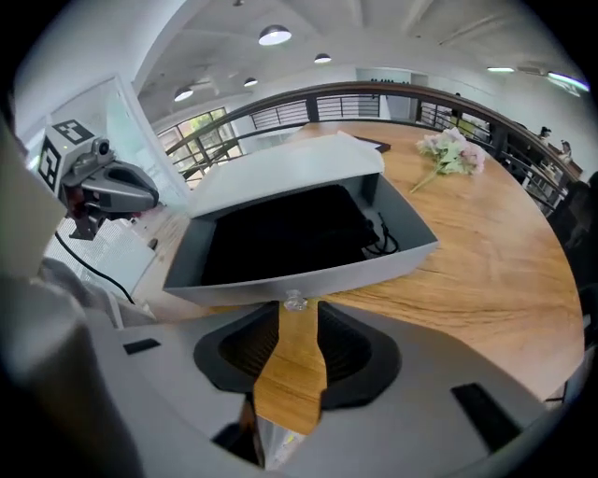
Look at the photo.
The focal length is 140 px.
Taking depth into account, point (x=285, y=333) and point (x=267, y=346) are 4.5 cm apart.
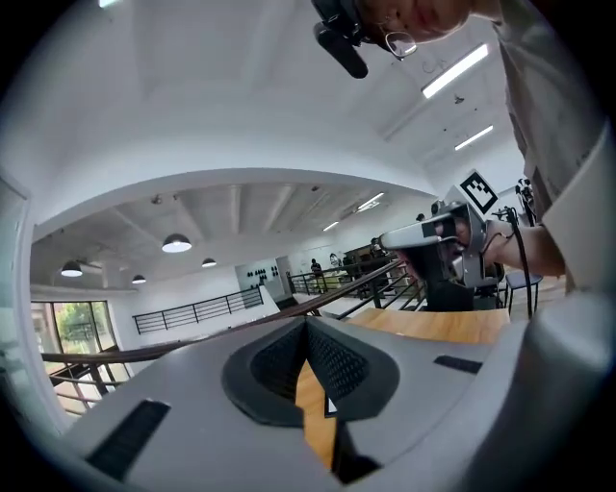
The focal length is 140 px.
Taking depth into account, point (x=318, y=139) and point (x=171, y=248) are 271.0 cm apart.
